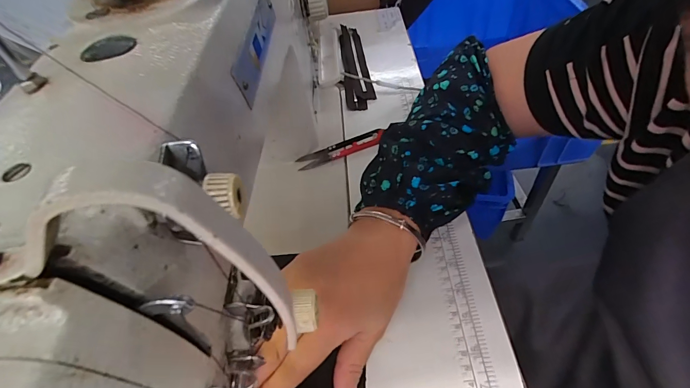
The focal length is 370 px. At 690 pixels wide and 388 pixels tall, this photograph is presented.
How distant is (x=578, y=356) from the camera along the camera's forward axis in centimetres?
38.3

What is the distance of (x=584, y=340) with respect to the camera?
1.269 ft

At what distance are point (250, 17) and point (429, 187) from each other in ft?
0.569

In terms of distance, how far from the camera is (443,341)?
28.0 centimetres

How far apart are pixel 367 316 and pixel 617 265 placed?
21.1 cm

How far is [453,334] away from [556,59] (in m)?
0.236

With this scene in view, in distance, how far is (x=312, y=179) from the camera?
40.6cm

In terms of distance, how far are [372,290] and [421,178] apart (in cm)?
9.8

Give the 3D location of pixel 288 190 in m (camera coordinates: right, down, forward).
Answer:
(-0.062, -0.004, 0.395)

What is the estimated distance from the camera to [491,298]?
29.8cm

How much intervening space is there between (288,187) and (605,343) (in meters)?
0.368

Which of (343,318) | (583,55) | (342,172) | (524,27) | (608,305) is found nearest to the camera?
(343,318)

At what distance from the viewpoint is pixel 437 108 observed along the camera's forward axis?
1.133ft

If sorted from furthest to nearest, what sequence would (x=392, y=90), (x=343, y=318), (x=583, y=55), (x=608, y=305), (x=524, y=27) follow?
1. (x=524, y=27)
2. (x=392, y=90)
3. (x=608, y=305)
4. (x=583, y=55)
5. (x=343, y=318)

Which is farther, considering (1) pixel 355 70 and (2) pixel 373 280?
(1) pixel 355 70

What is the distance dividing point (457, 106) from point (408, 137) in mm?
60

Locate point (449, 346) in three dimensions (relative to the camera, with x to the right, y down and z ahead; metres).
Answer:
(0.080, 0.116, 0.277)

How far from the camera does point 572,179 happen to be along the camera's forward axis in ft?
3.785

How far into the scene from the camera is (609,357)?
0.371 meters

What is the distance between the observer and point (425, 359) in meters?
0.275

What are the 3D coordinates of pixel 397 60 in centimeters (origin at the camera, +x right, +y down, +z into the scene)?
(8.1, -20.7, 56.5)

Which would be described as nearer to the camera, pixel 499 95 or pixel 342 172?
pixel 499 95

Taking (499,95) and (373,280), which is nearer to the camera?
(373,280)
